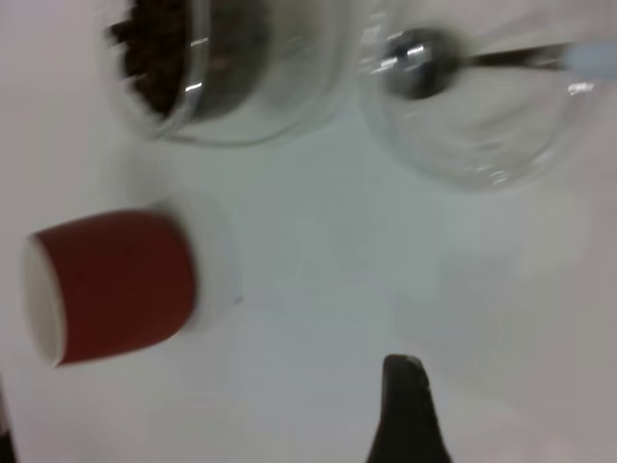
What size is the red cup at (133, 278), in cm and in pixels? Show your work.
Physical size ≈ 11.4 cm
Edge pixels: (23, 304), (195, 264)
Size in pixels = √((195 - 23)² + (304 - 264)²) = 177 px
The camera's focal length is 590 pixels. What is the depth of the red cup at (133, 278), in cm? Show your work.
Depth = focal length · physical size / size in pixels = 590 · 11.4 / 177 = 38.0 cm
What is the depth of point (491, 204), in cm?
22.0
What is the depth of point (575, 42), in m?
0.189
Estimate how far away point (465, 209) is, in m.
0.229
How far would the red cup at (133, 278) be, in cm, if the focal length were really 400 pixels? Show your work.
Depth = focal length · physical size / size in pixels = 400 · 11.4 / 177 = 25.8 cm
